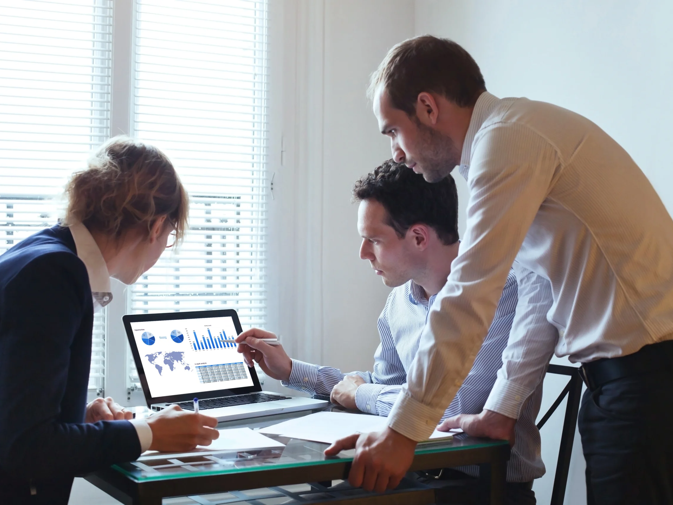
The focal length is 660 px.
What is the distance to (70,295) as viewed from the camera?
1.11 meters

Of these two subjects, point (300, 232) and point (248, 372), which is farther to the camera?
point (300, 232)

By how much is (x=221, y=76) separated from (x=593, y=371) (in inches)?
87.4

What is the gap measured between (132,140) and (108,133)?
149cm

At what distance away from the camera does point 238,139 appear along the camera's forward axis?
300 centimetres

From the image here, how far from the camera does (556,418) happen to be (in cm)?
231

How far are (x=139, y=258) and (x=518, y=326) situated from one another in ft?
2.75

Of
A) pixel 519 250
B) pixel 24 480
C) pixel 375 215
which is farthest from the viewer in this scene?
pixel 375 215

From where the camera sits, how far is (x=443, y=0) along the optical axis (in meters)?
3.04

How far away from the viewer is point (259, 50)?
119 inches

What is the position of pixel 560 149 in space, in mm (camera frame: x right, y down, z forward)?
(421, -193, 1241)

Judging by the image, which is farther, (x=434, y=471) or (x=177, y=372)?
(x=177, y=372)

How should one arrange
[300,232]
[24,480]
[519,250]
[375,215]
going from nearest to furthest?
1. [24,480]
2. [519,250]
3. [375,215]
4. [300,232]

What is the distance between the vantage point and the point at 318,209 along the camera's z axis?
3.02 meters

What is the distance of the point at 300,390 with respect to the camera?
209 centimetres

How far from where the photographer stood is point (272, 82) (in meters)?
3.03

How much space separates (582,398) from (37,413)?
103cm

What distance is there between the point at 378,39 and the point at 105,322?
1.79 m

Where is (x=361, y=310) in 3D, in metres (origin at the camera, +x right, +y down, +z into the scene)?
(0.12, 0.27, 3.11)

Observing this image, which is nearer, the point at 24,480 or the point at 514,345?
the point at 24,480

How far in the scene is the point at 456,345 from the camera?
116 centimetres

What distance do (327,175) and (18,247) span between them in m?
1.94

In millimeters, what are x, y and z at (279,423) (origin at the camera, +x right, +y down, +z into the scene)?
(-128, 387, 1496)
